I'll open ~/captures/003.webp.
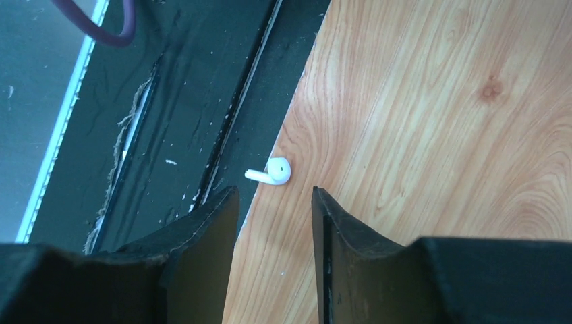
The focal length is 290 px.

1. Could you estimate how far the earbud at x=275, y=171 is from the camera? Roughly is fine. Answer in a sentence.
The distance between the camera and the earbud at x=275, y=171 comes out to 195 mm.
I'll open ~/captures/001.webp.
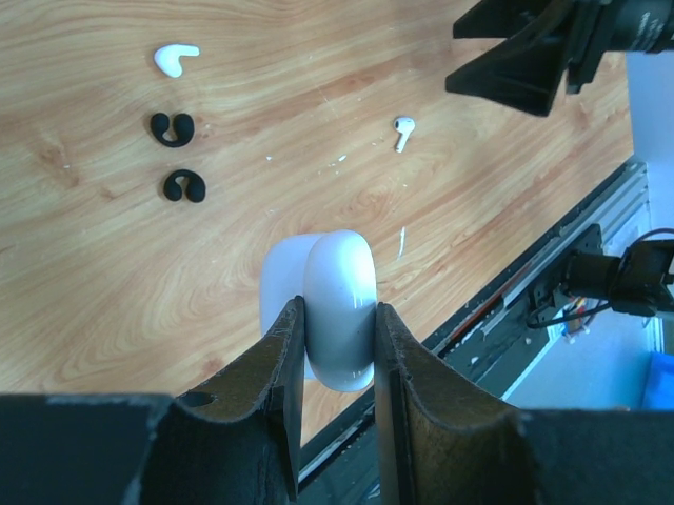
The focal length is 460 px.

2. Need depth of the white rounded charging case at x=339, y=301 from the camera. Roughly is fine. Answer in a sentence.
By my estimate, the white rounded charging case at x=339, y=301 is 134 mm from the camera.
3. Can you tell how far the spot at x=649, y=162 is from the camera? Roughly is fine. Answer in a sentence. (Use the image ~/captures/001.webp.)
The camera is separated from the spot at x=649, y=162 by 788 mm.
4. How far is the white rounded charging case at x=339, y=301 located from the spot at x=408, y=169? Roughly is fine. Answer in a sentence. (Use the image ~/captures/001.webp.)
Measured point to point, the white rounded charging case at x=339, y=301 and the spot at x=408, y=169 are 326 mm apart.
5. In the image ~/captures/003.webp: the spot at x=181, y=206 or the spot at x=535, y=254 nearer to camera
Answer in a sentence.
In the depth comparison of the spot at x=181, y=206 and the spot at x=535, y=254, the closer one is the spot at x=535, y=254.
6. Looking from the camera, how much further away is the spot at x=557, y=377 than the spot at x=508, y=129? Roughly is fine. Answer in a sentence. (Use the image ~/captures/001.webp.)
Along the viewing axis, the spot at x=557, y=377 lies beyond the spot at x=508, y=129 by 137 mm.
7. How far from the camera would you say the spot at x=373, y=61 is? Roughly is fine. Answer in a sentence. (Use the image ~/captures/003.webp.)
Along the camera's viewing axis, the spot at x=373, y=61 is 190 mm out.
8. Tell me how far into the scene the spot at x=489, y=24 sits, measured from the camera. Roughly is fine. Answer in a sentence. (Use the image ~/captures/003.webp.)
Looking through the camera, the spot at x=489, y=24 is about 179 mm away.
